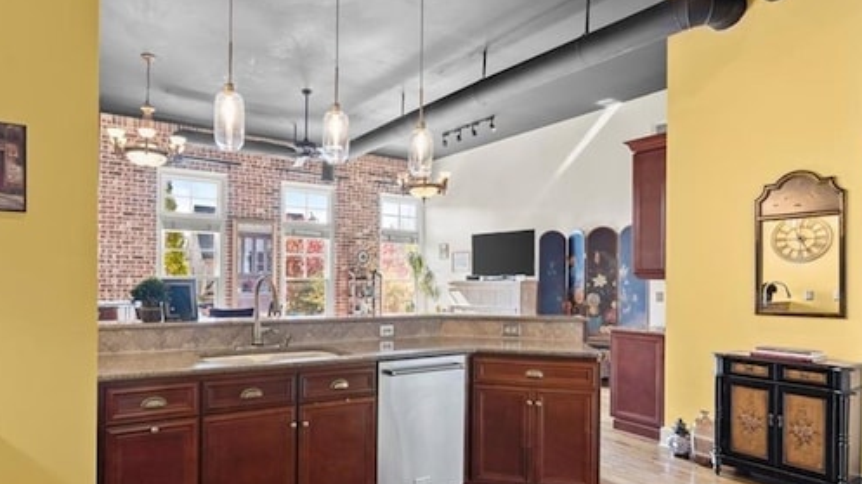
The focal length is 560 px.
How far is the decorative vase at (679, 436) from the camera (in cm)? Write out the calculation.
Endpoints: (680, 418), (680, 458)
True size: about 30.1 cm
Apparent size = 458 - 418 = 40 px
Distance = focal length * true size / apparent size = 560 * 30.1 / 40 = 421.4 cm
